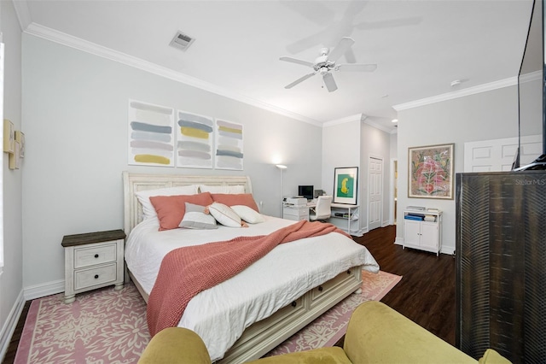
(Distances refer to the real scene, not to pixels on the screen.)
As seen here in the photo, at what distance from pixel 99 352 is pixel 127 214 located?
4.98ft

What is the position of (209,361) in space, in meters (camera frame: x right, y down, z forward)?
(-0.24, 0.68, 0.83)

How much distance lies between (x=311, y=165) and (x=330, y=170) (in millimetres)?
551

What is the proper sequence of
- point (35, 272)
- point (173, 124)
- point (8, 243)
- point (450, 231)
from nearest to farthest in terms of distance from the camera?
point (8, 243) < point (35, 272) < point (173, 124) < point (450, 231)

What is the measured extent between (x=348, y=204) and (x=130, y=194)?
443 centimetres

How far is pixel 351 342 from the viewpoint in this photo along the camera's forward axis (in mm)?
995

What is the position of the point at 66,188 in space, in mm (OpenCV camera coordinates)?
(-2320, 72, 2453)

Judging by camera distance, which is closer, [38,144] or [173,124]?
[38,144]

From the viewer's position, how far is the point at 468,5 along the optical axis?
2.00 meters

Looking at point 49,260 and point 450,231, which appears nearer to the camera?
point 49,260

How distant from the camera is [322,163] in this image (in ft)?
19.3

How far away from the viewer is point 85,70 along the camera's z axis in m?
2.57

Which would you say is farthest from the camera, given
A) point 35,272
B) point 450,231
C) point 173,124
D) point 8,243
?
point 450,231

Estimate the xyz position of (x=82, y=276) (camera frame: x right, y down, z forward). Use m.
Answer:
(-1.95, 0.97, 2.24)

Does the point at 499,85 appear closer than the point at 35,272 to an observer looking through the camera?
No

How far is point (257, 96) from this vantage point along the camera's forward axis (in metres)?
4.09

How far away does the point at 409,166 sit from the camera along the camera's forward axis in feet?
14.2

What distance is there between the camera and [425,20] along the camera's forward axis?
217 centimetres

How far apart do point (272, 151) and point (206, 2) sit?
287cm

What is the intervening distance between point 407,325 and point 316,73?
2455mm

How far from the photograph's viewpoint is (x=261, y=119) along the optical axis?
4.41 m

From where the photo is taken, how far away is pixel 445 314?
6.81 ft

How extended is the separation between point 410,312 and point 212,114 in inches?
146
